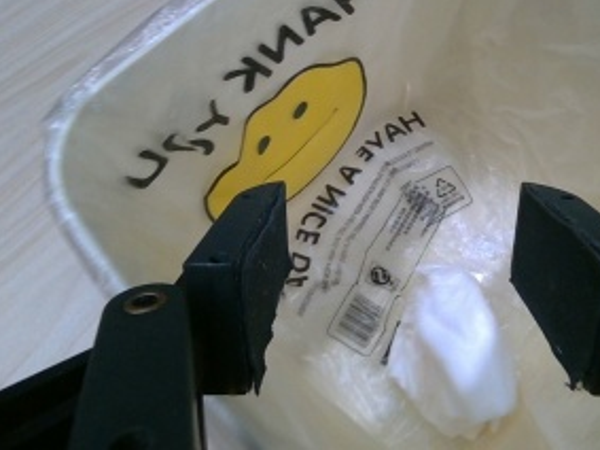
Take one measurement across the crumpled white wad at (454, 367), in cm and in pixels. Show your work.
Real span ≈ 6.4 cm
Edge pixels: (414, 290), (483, 423)
Apparent span = √((483 - 414)² + (423 - 290)²) = 150 px
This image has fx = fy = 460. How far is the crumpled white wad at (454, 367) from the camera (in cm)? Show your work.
Distance from the camera = focal length · real span / apparent span = 460 · 6.4 / 150 = 19.6 cm
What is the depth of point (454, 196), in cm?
25.2
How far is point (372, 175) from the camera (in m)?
0.255
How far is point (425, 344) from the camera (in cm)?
20.3
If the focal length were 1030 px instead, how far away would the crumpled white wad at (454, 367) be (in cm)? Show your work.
Distance from the camera = focal length · real span / apparent span = 1030 · 6.4 / 150 = 43.9 cm
